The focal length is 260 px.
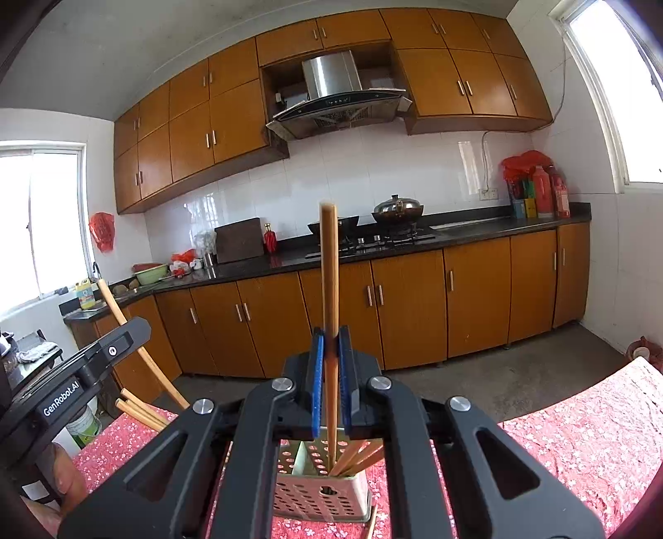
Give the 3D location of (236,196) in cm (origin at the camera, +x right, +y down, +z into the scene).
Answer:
(-75.1, -58.3, 189.3)

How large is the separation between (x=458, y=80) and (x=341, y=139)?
95.7 centimetres

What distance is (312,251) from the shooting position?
1587 millimetres

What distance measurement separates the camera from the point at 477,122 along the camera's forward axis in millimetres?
1303

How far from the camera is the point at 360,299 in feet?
4.35

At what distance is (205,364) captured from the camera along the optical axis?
5.275 feet

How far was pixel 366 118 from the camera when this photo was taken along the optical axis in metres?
1.52

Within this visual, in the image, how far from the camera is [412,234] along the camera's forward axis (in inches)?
56.33

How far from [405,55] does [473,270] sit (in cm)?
140.1

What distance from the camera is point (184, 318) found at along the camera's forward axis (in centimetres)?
153.5

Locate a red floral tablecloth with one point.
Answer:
[580, 431]

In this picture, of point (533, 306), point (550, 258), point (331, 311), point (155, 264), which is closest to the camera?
point (331, 311)

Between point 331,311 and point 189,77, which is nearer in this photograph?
point 331,311

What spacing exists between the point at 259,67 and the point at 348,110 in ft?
2.37

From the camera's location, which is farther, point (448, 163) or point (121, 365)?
point (448, 163)

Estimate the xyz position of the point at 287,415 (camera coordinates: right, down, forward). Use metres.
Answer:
(-0.013, 0.045, 0.069)

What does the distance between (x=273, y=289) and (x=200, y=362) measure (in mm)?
892

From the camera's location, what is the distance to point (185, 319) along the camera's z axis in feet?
5.04
